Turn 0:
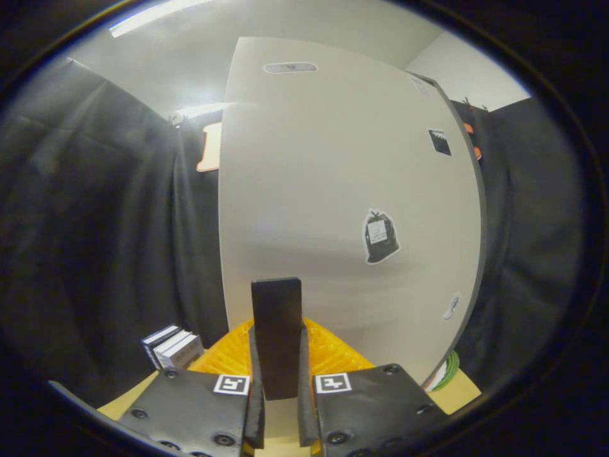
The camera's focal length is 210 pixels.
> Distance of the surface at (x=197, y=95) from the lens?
About 869 mm.
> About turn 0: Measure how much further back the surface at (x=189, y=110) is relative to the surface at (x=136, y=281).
Just about 272 mm.
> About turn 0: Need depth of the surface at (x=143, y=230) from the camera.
The camera is 672 mm from the surface at (x=143, y=230).
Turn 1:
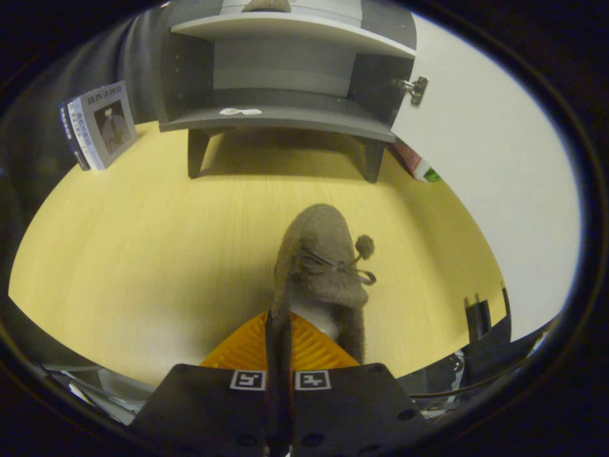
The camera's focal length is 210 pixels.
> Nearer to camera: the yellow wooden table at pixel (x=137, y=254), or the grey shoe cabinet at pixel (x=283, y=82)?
The yellow wooden table sits closer.
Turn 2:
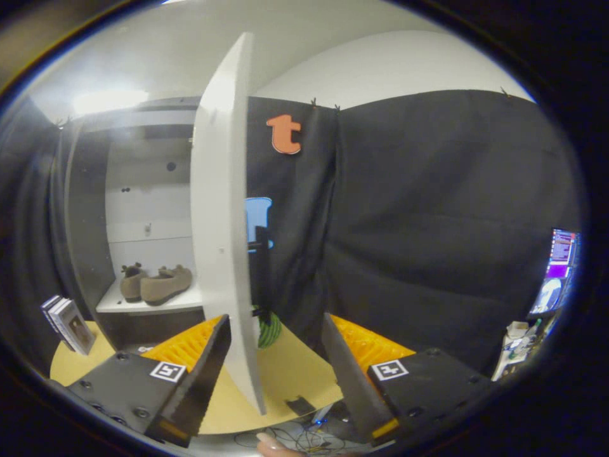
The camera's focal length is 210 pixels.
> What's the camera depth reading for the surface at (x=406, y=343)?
Close to 745 mm.
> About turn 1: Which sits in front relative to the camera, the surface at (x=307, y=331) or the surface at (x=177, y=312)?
The surface at (x=307, y=331) is closest.
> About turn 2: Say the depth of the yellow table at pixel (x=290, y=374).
Its depth is about 514 mm.
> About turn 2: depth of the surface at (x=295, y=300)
I'd say 1147 mm.
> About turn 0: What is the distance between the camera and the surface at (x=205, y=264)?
Maybe 749 mm.
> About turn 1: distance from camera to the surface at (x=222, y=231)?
About 248 mm from the camera.
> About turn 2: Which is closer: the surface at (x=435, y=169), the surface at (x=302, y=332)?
Should be the surface at (x=435, y=169).
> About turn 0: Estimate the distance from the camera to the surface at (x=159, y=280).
Roughly 710 mm from the viewpoint.
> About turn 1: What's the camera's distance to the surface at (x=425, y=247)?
293 mm, roughly.
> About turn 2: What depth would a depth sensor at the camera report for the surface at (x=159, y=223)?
The surface at (x=159, y=223) sits about 626 mm away.
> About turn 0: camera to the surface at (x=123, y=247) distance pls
Looks like 569 mm.
